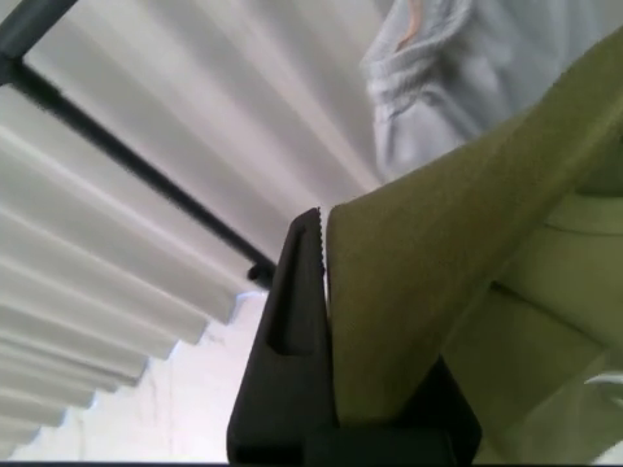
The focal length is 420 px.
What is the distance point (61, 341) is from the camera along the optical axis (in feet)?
4.712

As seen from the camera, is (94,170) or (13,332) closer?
(94,170)

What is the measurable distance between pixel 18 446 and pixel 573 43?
2469 millimetres

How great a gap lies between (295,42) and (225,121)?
260mm

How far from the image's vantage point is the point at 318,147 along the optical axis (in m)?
1.196

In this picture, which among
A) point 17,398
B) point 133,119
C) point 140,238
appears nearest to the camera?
point 133,119

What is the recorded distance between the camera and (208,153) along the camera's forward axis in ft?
3.677

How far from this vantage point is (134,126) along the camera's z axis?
1008 mm

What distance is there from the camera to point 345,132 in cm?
118.0

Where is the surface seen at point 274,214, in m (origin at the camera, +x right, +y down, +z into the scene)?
(-0.120, -0.059, 1.334)

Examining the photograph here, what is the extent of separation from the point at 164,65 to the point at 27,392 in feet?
4.719

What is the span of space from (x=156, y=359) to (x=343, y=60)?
1.374 metres

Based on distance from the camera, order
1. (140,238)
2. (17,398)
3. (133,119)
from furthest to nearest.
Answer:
(17,398), (140,238), (133,119)

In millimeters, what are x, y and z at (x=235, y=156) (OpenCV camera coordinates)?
(-210, -212, 1148)

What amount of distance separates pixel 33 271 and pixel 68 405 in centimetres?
86.1

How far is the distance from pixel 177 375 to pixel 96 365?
0.316 meters

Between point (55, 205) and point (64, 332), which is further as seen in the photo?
point (64, 332)

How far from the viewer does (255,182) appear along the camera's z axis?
122.9cm

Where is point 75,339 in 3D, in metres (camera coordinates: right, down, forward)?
(-0.842, 0.378, 1.448)

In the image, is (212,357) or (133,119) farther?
(212,357)

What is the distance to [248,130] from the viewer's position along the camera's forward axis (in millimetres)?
1103

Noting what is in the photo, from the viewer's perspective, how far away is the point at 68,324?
4.534 ft

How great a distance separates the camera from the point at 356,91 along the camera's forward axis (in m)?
1.096
